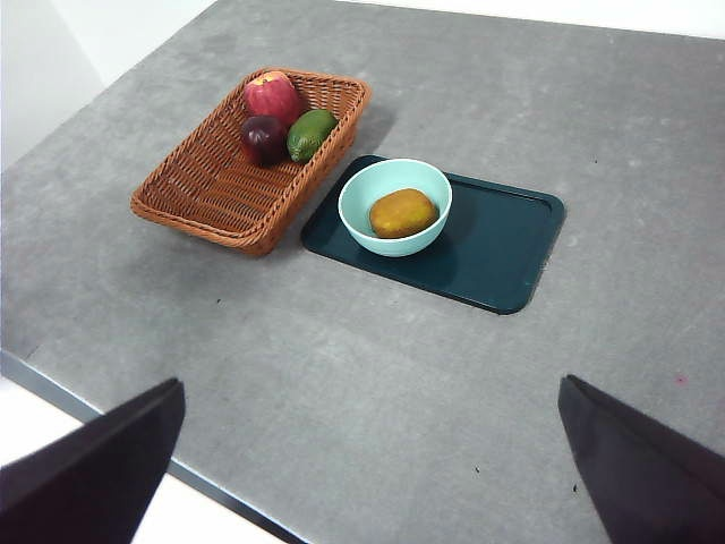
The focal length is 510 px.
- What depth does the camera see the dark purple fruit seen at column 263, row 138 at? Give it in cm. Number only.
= 63.0
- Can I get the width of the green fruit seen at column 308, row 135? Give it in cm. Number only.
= 4.3
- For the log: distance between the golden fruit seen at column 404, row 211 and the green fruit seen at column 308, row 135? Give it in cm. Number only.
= 17.5
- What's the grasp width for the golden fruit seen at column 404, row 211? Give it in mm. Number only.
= 69
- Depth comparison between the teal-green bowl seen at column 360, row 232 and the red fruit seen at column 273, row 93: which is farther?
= red fruit
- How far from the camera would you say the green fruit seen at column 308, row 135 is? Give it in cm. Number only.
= 62.4
